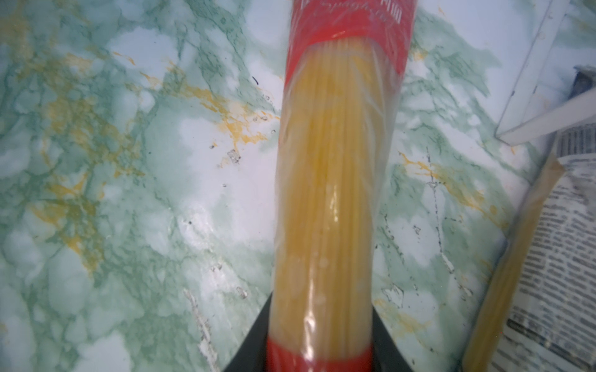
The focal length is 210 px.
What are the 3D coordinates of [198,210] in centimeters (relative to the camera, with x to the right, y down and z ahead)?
(-6.9, 1.6, 12.4)

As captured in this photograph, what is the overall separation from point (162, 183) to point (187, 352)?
0.089 metres

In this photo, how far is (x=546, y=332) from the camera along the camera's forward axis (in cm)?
8.9

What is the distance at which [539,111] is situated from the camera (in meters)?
0.141

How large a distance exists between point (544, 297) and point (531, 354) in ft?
0.077

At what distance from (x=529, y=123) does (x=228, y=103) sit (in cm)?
17.8

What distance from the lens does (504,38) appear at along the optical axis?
153 millimetres

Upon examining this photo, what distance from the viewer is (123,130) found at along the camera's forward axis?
133mm

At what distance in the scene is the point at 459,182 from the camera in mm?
130

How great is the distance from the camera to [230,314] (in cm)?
11.3

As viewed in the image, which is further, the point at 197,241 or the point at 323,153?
the point at 197,241

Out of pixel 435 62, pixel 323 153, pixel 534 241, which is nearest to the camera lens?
pixel 323 153

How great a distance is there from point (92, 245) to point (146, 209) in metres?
0.033

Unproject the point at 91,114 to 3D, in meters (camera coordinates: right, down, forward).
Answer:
(-0.145, -0.041, 0.135)

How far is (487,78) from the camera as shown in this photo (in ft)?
0.479

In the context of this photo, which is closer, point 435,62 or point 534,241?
point 534,241

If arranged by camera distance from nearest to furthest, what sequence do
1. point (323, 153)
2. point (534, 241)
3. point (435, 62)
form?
1. point (323, 153)
2. point (534, 241)
3. point (435, 62)

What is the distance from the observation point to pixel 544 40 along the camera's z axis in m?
0.152

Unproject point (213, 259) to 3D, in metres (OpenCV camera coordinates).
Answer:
(-0.058, 0.042, 0.118)

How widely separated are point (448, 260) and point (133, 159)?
19.9 centimetres

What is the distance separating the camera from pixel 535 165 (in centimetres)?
13.3

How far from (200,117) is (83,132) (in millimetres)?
73

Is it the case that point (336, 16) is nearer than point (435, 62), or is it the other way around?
point (336, 16)
